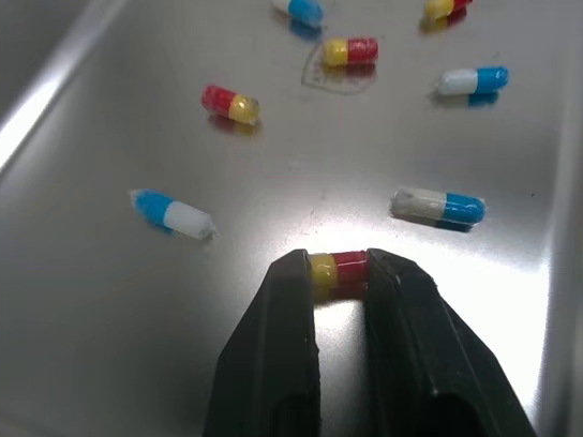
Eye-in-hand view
**Question:** What's the range from the camera to the spot at pixel 228,364 in mm? No need to be exact.
**Answer:** 68

**Question:** Camera distance of the red-yellow capsule at 338,270 in mm? No need to be exact. It may not be in the frame, in which case answer absent.
**Answer:** 101

**Question:** What's the camera's distance to the spot at pixel 17,277 in mm? No need to be exact.
**Answer:** 113

**Question:** Locate any loose capsules and estimate the distance from the camera (mm). It may not be in the frame, in which case answer absent.
**Answer:** 437,206, 110 mm

